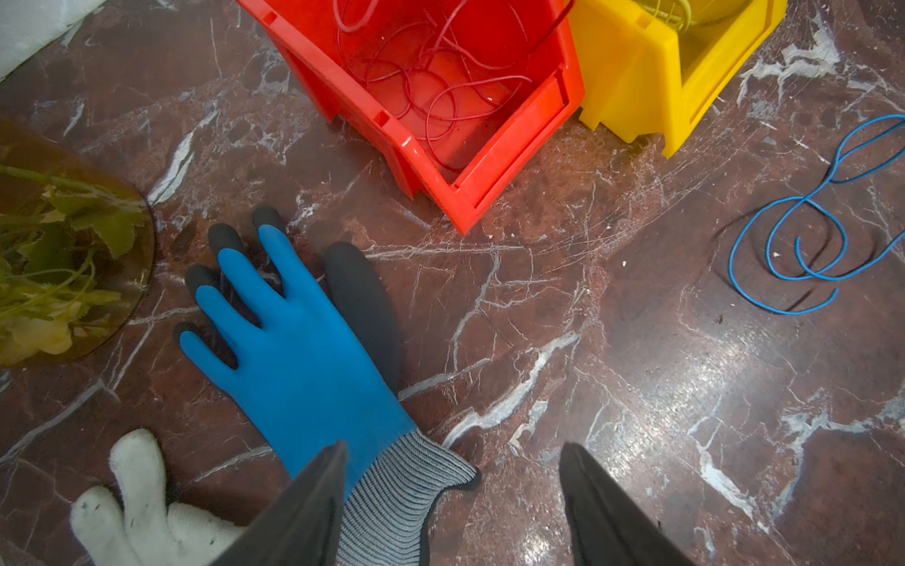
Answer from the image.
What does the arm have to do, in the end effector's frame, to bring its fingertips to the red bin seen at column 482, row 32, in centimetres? 2.2 cm right; 13.3 cm up; 20.7 cm forward
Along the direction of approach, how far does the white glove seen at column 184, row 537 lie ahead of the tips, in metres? approximately 0.040 m
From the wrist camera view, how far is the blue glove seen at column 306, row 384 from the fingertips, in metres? approximately 0.127 m
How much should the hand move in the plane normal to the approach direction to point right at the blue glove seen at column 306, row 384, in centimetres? 8.6 cm left; 4.8 cm down
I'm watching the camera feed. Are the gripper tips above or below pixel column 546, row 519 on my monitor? above
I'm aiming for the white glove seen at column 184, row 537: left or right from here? left
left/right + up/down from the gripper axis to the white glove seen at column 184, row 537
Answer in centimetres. 15.8 cm left; 12.3 cm down
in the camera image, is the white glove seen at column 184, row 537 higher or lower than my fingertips lower
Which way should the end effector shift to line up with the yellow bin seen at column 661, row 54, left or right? right
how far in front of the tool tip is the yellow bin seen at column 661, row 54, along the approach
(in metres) approximately 0.128 m
